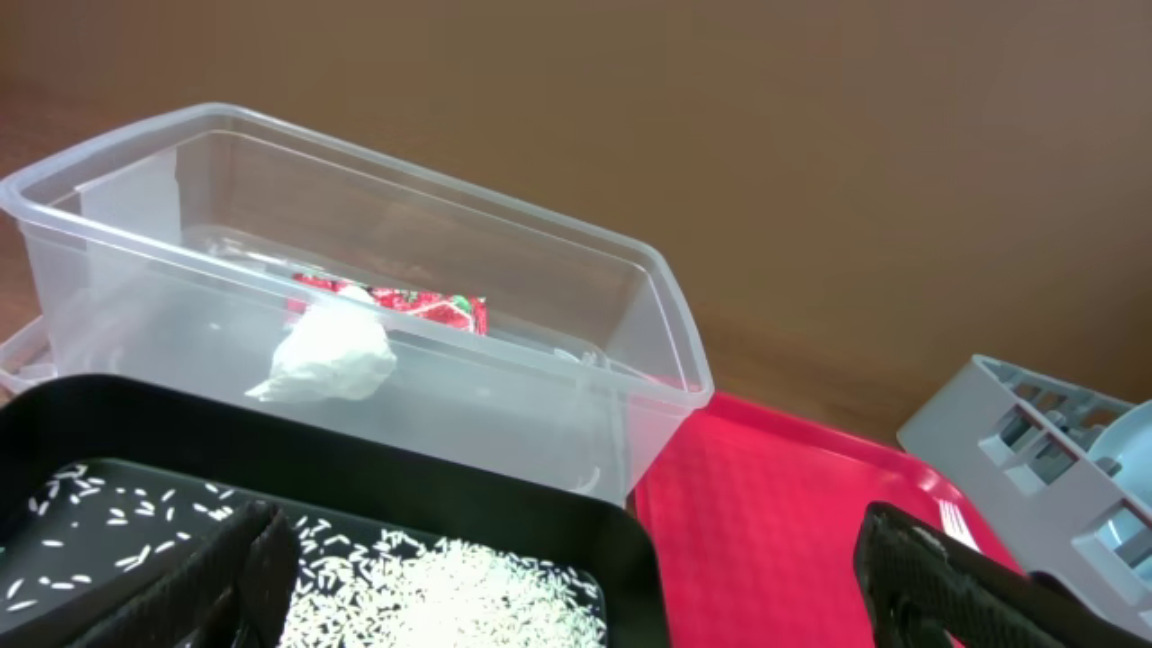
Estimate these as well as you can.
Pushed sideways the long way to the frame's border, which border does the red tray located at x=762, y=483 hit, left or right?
left

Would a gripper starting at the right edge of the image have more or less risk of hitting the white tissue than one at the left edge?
less

